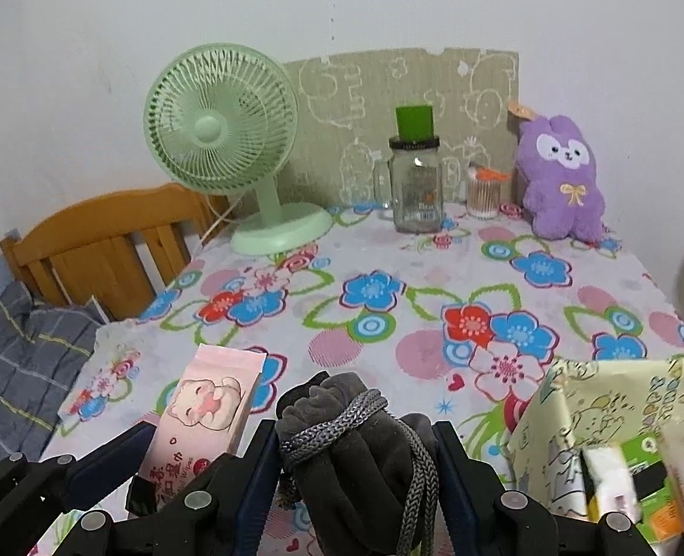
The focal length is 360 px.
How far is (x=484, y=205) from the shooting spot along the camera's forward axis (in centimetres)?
54.8

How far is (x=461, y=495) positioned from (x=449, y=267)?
0.388m

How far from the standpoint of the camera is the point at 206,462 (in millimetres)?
122

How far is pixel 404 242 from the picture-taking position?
511 mm

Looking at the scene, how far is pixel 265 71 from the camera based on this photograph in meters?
0.383

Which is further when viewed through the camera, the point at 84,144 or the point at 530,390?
the point at 84,144

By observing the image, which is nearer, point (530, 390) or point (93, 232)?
point (530, 390)

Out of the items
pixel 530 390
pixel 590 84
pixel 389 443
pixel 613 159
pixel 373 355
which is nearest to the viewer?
pixel 389 443

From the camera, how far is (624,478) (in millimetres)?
110

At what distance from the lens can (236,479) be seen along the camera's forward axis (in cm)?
7.9

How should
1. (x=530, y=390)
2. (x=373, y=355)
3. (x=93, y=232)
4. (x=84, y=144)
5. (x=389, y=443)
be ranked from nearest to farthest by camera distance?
1. (x=389, y=443)
2. (x=530, y=390)
3. (x=373, y=355)
4. (x=84, y=144)
5. (x=93, y=232)

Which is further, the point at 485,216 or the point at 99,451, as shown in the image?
the point at 485,216

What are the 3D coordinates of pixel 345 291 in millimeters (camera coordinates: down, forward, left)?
(15, 425, -4)

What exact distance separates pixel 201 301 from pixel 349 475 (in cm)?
41.8

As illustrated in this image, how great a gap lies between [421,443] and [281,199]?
0.651 meters

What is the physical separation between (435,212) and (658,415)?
15.70 inches

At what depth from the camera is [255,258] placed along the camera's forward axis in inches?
21.24

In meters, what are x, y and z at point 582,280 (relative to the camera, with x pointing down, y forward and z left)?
(-0.008, 0.379, -0.294)

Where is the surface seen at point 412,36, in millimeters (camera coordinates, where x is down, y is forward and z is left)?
(-403, 495, -107)

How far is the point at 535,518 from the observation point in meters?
0.058

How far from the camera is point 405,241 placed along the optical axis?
1.688 ft

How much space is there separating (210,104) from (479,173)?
387mm

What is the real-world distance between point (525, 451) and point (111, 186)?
915mm
